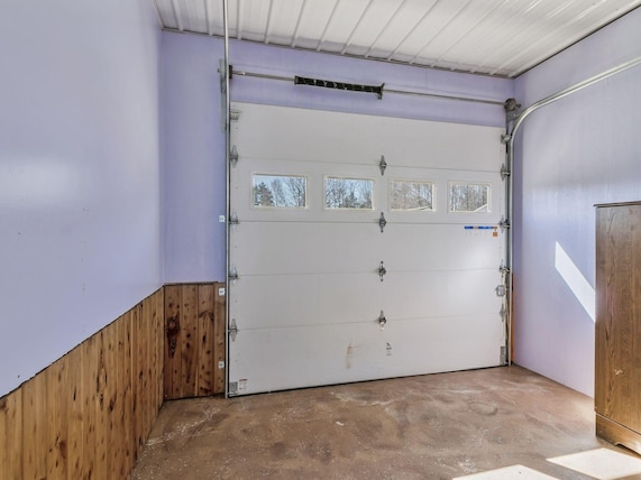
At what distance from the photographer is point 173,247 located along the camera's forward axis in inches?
113

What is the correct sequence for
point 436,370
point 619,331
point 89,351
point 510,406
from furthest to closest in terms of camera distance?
point 436,370
point 510,406
point 619,331
point 89,351

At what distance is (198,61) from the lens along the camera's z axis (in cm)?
290

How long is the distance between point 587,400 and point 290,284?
2.68 m

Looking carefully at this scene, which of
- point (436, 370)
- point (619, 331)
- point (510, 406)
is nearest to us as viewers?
point (619, 331)

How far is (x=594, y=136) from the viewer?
2801 millimetres

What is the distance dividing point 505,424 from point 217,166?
3055 millimetres

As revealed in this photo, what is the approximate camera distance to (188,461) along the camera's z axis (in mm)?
2041

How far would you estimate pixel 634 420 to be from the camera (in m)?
2.09

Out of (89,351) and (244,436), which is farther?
(244,436)

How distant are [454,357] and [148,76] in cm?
362

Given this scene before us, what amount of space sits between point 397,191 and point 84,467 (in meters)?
2.93

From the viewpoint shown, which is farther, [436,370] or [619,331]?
[436,370]

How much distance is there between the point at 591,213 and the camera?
2.82 meters

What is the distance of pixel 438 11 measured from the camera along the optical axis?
2.59m

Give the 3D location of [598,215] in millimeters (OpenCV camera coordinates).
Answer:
(1927, -167, 2319)

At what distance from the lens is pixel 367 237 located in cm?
321

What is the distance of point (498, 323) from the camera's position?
3559 millimetres

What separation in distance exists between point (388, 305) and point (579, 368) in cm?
171

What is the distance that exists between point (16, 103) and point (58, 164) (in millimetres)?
248

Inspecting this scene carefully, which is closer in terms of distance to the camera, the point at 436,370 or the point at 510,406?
the point at 510,406

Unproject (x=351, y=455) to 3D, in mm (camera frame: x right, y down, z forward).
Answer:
(196, 1349, 2099)

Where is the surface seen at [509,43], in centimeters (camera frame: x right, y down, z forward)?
(169, -177, 301)
